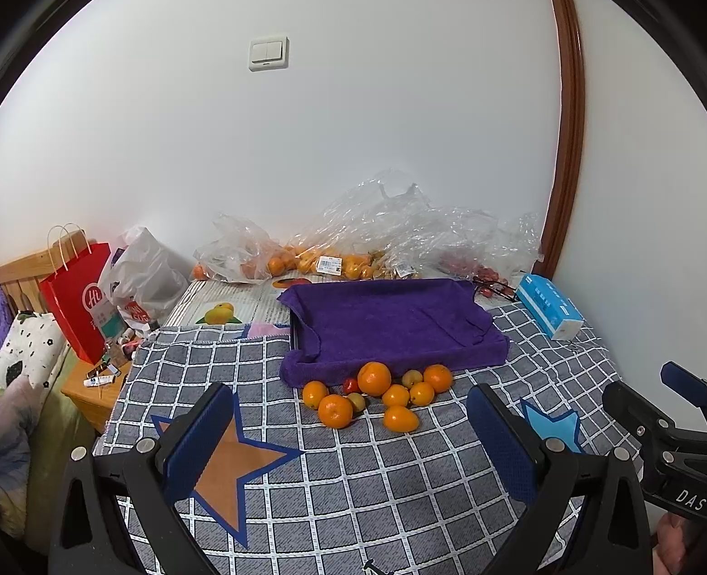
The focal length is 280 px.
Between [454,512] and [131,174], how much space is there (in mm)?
938

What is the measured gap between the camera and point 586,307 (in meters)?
0.57

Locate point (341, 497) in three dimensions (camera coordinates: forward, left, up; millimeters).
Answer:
(222, 11, -210)

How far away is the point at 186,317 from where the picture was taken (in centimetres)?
45.8

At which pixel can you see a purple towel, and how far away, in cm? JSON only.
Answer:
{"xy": [392, 326], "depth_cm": 47.1}

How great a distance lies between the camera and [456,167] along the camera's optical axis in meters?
0.61

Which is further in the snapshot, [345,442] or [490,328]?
[490,328]

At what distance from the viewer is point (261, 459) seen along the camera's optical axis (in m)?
0.25

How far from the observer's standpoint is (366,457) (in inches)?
10.45

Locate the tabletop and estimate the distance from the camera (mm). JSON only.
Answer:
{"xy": [401, 490], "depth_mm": 230}

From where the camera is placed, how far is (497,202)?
0.66 meters

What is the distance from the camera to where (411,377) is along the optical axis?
0.35m

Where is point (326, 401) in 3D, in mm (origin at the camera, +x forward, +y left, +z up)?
(299, 31, -130)

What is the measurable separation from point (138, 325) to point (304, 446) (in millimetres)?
609

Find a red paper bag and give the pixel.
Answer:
(77, 303)

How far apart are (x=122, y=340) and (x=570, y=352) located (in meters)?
1.09

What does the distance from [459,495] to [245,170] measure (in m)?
0.71

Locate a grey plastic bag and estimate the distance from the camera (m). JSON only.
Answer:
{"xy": [145, 281], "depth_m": 0.524}

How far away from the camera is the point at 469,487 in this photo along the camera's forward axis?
8.98 inches

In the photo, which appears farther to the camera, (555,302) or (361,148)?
(361,148)
